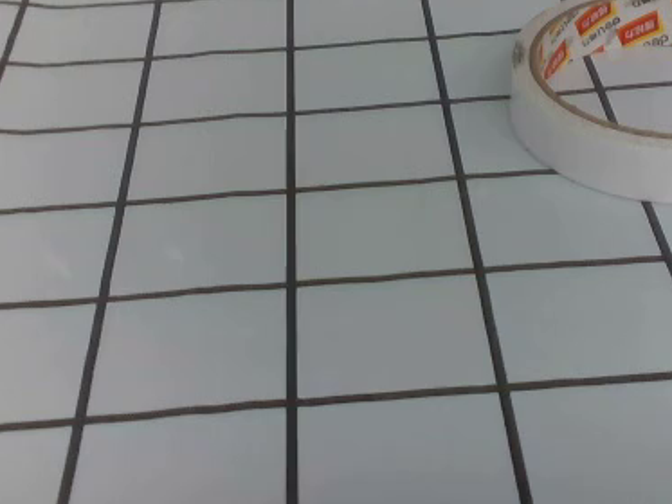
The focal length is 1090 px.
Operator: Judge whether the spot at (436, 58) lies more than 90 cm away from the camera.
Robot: no
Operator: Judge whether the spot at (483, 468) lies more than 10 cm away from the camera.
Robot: yes
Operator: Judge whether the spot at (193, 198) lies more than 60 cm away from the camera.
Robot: no
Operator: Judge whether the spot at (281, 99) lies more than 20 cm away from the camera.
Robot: yes
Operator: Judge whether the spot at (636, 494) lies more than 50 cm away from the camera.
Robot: no
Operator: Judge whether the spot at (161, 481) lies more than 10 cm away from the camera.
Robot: yes
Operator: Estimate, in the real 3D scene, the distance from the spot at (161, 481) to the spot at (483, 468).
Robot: approx. 7.1 cm
